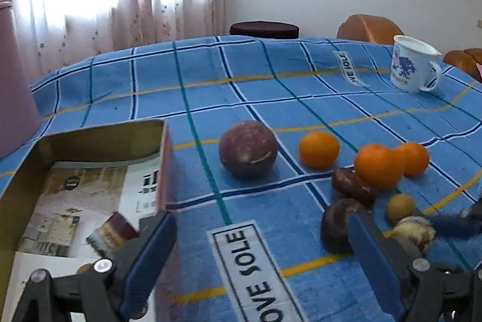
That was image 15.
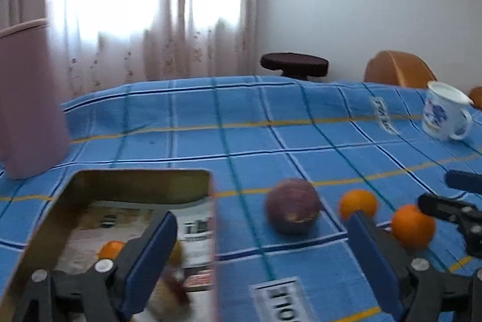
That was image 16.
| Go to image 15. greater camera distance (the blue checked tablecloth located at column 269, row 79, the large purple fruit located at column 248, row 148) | blue checked tablecloth |
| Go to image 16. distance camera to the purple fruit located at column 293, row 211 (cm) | 19.6 |
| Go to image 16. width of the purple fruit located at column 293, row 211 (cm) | 4.9 |
